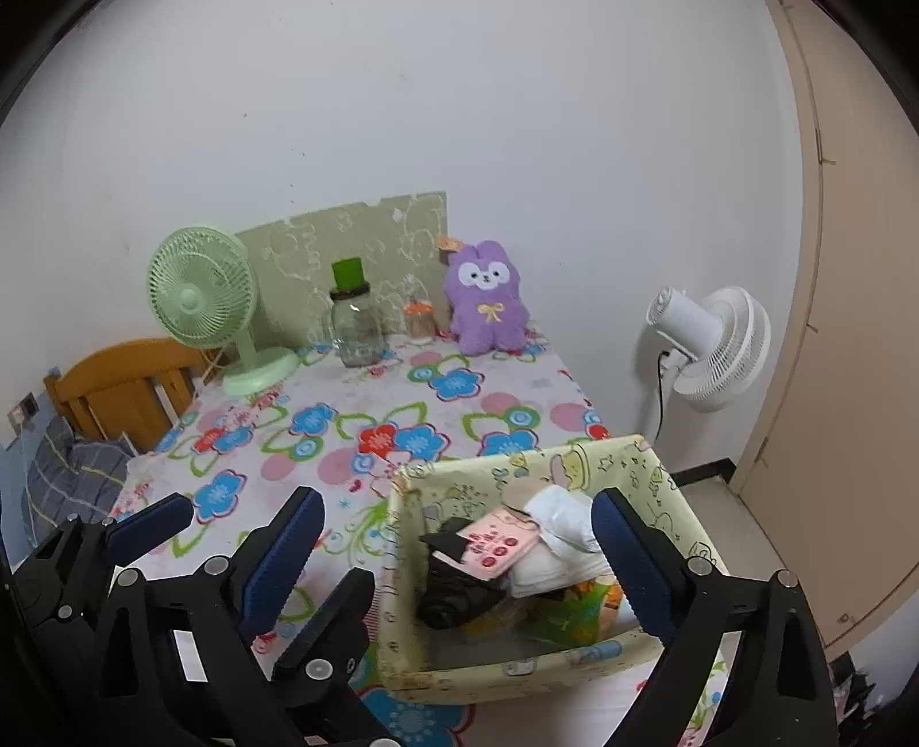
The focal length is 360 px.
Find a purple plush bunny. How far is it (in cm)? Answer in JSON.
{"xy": [489, 299], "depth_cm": 58.8}
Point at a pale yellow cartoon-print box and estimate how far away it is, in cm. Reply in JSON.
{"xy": [506, 673], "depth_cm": 12.2}
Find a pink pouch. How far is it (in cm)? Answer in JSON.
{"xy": [500, 546], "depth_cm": 19.4}
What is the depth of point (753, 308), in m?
0.49
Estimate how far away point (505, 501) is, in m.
0.26
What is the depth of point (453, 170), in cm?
57.4
